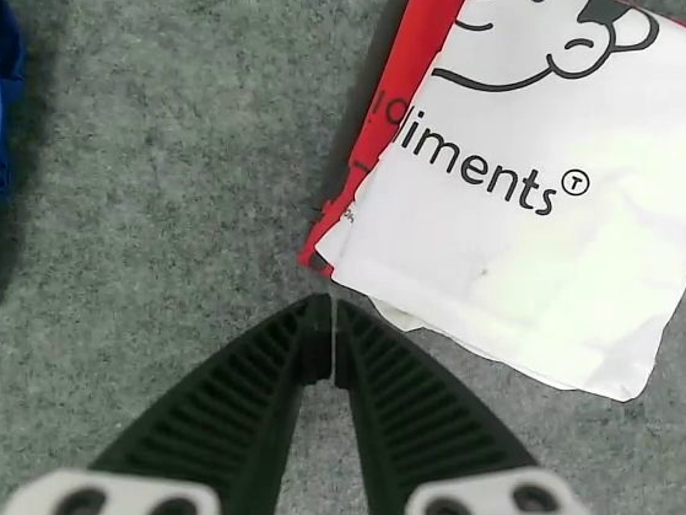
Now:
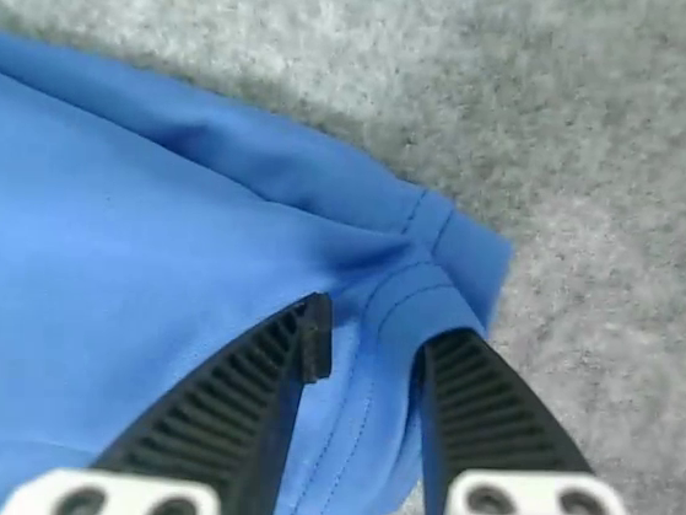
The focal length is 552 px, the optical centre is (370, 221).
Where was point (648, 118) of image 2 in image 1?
out of view
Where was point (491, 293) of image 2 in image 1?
[9, 20]
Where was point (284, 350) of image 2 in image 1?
on the gripper
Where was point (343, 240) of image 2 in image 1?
out of view
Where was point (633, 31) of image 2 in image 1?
out of view
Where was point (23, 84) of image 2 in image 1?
out of view
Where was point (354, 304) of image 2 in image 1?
out of view
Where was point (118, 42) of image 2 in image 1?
out of view
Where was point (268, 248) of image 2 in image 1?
out of view
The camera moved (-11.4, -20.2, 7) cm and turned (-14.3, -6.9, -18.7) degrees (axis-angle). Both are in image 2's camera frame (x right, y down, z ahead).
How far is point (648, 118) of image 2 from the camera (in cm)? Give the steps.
Match in image 1: out of view, so can't triangulate
Depth: about 14.2 cm
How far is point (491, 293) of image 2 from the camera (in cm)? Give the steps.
Match in image 1: (9, 20)
Lens distortion: small
Corrected for the turn = (9, 20) rotated by (14.3, 6.9, 18.7) degrees = (160, -244)
Disparity in y = -244 - 293 = -537 px
Pixels from centre = -244 - 221 = -465 px
Depth = (focal length * move down - pixels from centre * move ahead) / disparity = (552 * (-20.2) - (-465) * 7) / (-537) = (-11150.4 - (-3255)) / (-537) = -7895.4 / (-537) = 14.7 cm
